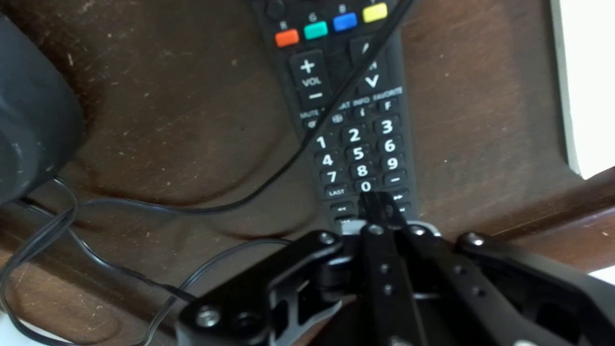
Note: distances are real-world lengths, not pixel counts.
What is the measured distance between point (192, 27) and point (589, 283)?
16.4 centimetres

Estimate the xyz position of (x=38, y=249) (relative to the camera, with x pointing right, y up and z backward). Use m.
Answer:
(-0.151, -0.042, -0.196)

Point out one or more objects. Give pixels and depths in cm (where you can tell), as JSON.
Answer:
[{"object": "black cord", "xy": [202, 210]}, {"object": "remote control", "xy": [360, 149], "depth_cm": 15.8}, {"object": "white book", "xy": [588, 86], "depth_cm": 16.5}, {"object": "dark cradle", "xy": [36, 113], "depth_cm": 14.1}, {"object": "zero key", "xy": [365, 186], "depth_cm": 17.3}]

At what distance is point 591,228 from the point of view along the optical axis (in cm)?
22.1

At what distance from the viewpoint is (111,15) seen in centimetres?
14.3

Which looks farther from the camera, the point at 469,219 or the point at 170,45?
the point at 469,219

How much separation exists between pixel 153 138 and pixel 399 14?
13.2cm

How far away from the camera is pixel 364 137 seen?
0.156 m

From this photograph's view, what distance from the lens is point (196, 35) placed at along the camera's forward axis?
5.89 inches

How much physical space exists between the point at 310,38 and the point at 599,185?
0.205m

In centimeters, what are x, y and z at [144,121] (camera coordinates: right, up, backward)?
(-8.2, 2.6, -17.6)

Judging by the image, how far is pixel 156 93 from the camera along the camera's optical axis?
16.6 centimetres

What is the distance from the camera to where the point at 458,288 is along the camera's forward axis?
0.089 meters

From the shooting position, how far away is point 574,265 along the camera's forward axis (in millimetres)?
223

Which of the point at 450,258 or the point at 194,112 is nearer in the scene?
the point at 450,258

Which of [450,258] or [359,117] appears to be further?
[359,117]

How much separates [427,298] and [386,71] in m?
0.084

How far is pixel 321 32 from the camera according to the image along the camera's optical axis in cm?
12.5
